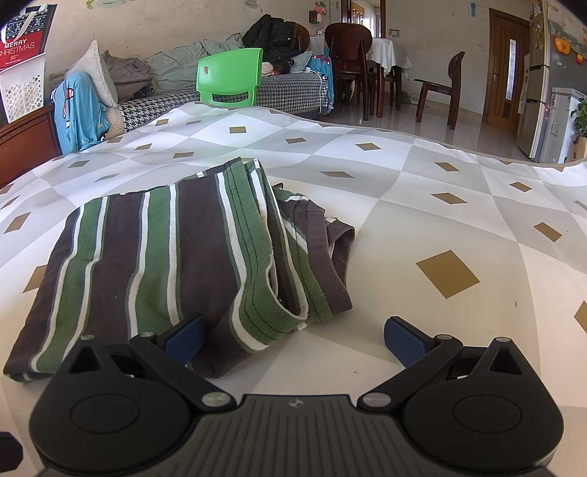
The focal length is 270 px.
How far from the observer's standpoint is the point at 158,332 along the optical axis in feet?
0.451

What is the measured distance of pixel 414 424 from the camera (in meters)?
0.045

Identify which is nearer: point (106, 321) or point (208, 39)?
point (106, 321)

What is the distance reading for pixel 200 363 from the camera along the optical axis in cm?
12.9

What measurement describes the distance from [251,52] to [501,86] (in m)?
4.356

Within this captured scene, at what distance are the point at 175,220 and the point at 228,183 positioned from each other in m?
0.059

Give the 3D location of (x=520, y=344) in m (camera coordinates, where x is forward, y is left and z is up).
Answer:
(0.132, -0.153, -0.061)

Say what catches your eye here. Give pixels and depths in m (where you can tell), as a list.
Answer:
- shirt [176, 250]: 0.191 m
- sofa [154, 99]: 0.777 m
- fridge [550, 84]
- green plastic chair [229, 79]: 0.808 m

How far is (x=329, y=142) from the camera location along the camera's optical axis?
555mm

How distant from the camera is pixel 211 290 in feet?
0.538

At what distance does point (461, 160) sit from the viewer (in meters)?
0.508

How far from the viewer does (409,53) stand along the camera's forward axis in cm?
314.6

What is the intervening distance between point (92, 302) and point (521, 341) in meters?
0.303

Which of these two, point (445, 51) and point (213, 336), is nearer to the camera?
point (213, 336)

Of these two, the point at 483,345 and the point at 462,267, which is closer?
the point at 483,345

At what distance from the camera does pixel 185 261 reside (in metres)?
0.185

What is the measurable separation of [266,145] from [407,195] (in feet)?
1.190

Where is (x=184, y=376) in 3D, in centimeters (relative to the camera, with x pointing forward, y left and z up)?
(6.3, 2.9, -3.2)
